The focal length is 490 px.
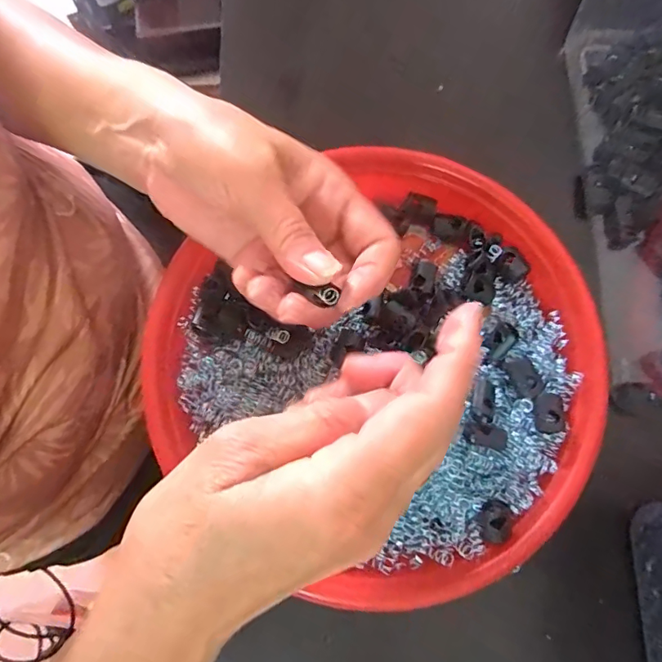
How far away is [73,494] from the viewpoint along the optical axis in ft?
1.153

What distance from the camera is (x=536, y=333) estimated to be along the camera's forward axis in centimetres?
27.6

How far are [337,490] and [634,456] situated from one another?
0.705 ft

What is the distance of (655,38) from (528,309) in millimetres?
204

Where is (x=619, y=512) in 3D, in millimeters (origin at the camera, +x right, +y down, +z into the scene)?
(164, 103, 280)

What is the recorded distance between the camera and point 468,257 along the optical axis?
285 millimetres

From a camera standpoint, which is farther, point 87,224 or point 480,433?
point 87,224

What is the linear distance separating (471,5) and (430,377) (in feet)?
1.313

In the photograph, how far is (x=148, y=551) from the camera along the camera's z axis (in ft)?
0.490

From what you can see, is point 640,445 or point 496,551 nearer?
point 496,551

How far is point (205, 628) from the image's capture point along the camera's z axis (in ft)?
0.515

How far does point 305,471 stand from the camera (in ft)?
0.488

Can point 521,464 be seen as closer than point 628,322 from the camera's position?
Yes

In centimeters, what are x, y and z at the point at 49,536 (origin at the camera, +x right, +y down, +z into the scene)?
(-20.3, 14.8, 35.5)

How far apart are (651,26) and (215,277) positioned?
32.2 centimetres

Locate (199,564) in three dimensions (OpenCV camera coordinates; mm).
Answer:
(-39, 69, 145)

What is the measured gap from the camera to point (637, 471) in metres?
0.273

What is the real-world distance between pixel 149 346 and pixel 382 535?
0.169m

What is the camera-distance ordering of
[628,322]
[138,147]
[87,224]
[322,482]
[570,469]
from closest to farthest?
[322,482] < [138,147] < [570,469] < [628,322] < [87,224]

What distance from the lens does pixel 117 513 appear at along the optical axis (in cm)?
42.9

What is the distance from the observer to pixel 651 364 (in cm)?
28.3

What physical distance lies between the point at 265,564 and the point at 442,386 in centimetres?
7.6

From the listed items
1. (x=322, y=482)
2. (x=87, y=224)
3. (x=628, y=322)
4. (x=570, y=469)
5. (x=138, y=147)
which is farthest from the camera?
(x=87, y=224)
